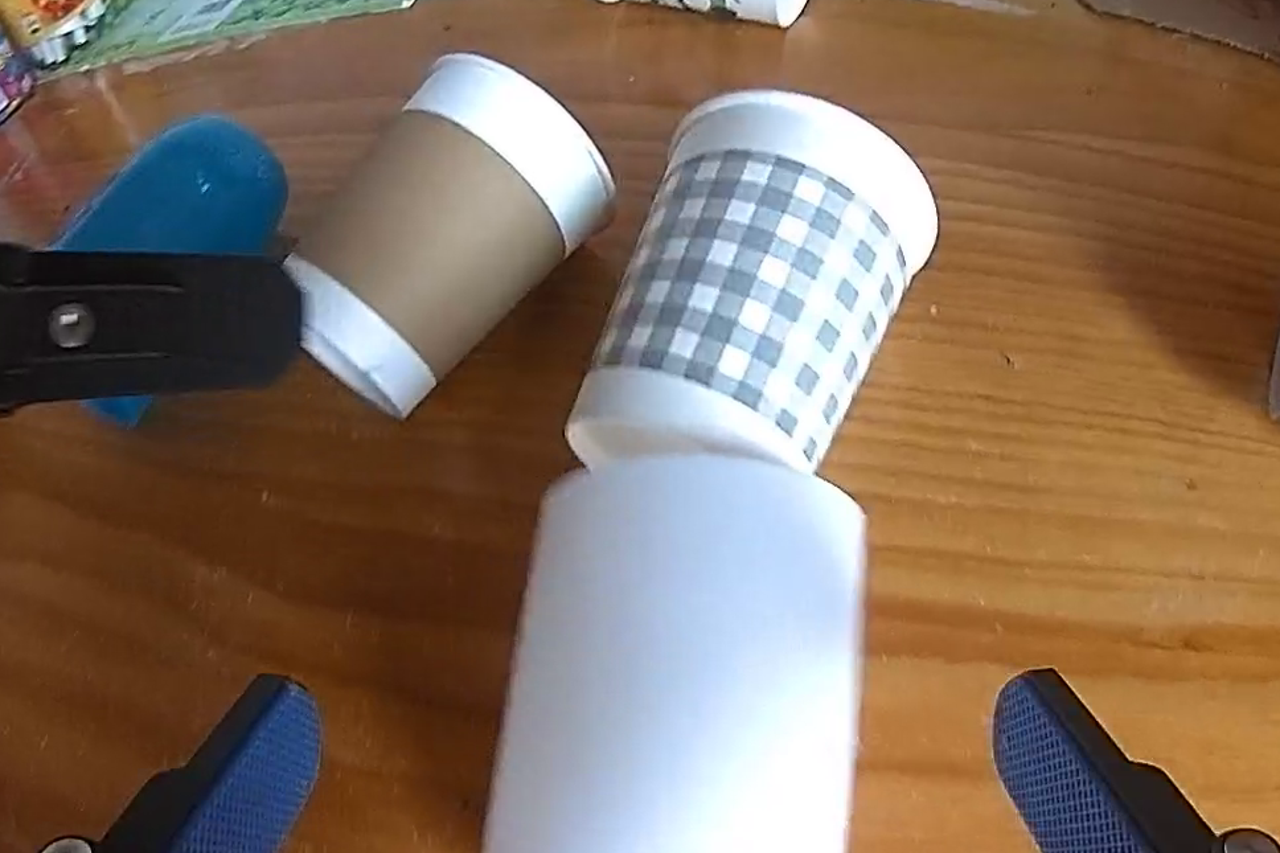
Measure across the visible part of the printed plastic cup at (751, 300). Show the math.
True size: about 5.6 cm
Edge pixels: (634, 256), (876, 347)
Size in pixels = sqrt((876 - 634)^2 + (347 - 256)^2) = 259 px
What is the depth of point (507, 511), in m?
0.20
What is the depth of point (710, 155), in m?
0.17
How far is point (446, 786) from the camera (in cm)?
16.8
